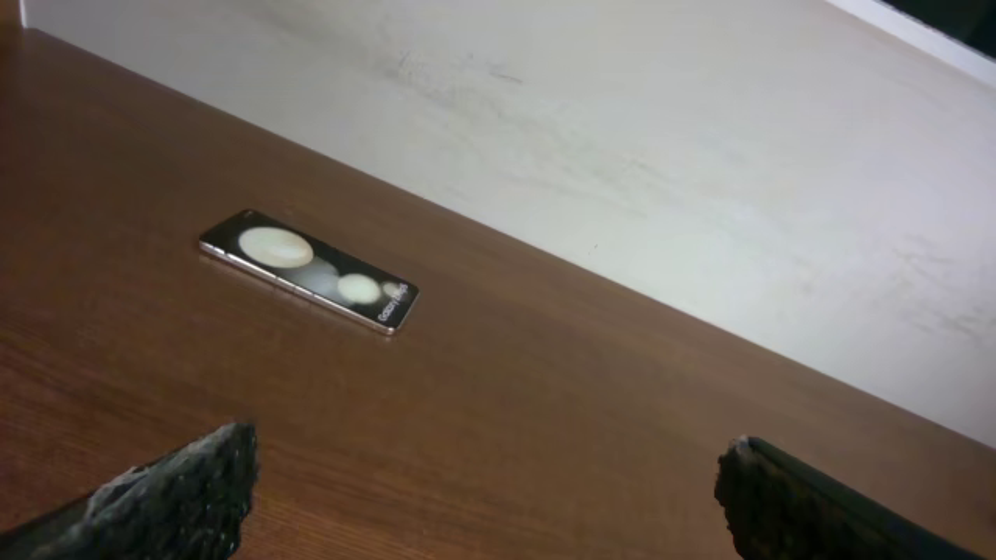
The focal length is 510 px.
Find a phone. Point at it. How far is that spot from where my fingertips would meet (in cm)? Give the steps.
Where the fingertips would meet: at (493, 460), depth: about 9.5 cm
Phone: at (277, 254), depth: about 39.9 cm
Forward = object depth - fingertip depth = 39.9 - 9.5 = 30.4 cm
Right of the fingertips: about -17.4 cm
Down from the fingertips: about -5.5 cm
Distance = sqrt(forward^2 + right^2 + down^2) = sqrt(30.4^2 + (-17.4)^2 + (-5.5)^2) = 35.5 cm
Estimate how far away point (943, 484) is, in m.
0.56
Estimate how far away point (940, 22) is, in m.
0.52
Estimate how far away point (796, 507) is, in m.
0.08
